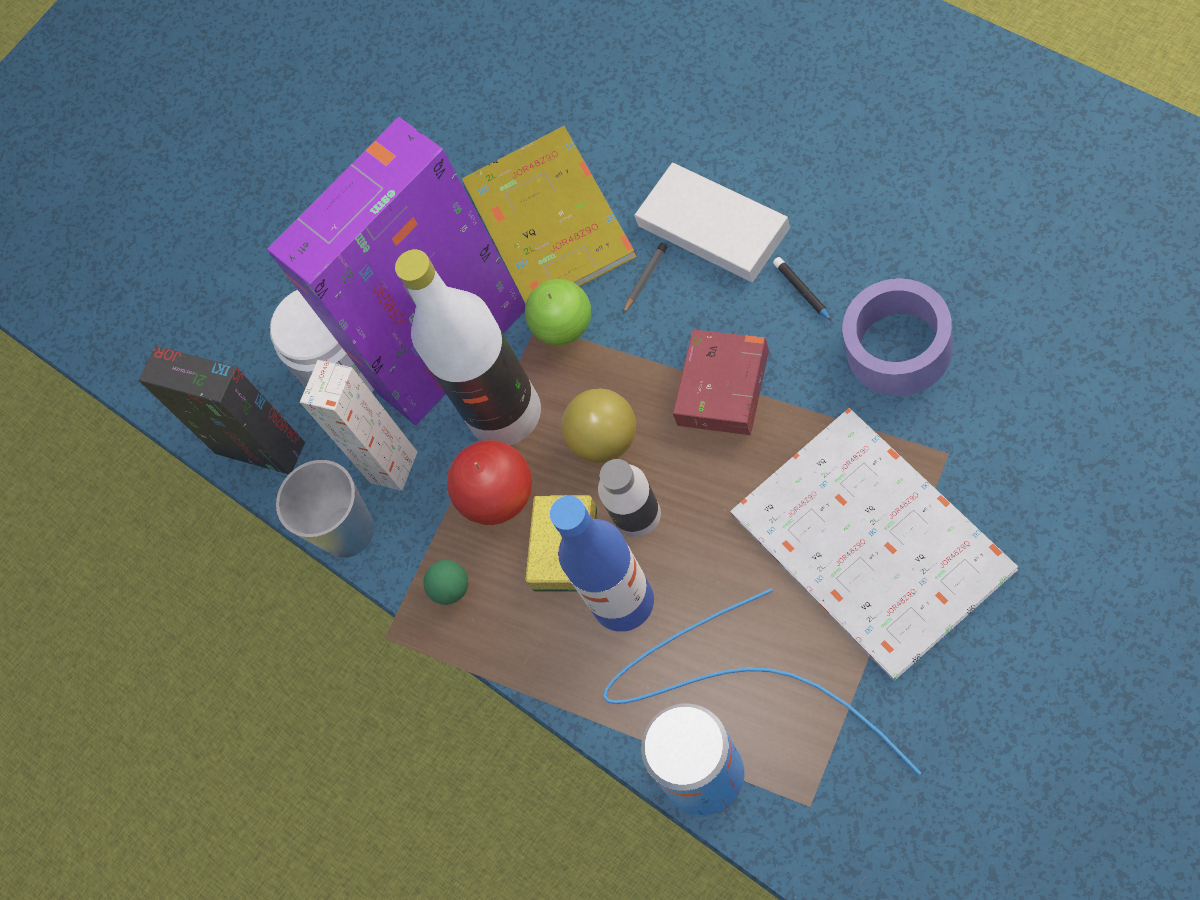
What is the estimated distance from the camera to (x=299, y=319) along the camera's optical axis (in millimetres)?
1678

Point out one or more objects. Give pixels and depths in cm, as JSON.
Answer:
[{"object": "book", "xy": [873, 543], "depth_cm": 156.6}, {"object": "bottle", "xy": [468, 355], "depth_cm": 152.8}]

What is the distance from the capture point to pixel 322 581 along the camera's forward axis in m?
2.387

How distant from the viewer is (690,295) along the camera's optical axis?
1.722 m

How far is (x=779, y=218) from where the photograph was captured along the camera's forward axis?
1708 millimetres

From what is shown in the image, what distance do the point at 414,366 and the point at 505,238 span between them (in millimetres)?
201

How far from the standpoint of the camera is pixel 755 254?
1698 millimetres

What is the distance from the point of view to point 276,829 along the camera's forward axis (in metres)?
2.255

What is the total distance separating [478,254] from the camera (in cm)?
162.8

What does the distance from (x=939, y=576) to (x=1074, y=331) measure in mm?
280

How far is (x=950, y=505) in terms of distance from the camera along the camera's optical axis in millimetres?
1565

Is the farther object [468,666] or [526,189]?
[526,189]

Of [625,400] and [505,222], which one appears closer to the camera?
[625,400]

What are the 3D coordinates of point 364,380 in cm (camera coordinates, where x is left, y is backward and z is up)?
(23.9, -172.6, 7.0)

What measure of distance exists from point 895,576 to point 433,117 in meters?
0.739

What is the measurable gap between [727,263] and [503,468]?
31.5cm

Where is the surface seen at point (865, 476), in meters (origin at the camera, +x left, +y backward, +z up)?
(-0.248, -1.594, -0.025)

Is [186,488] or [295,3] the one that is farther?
[186,488]
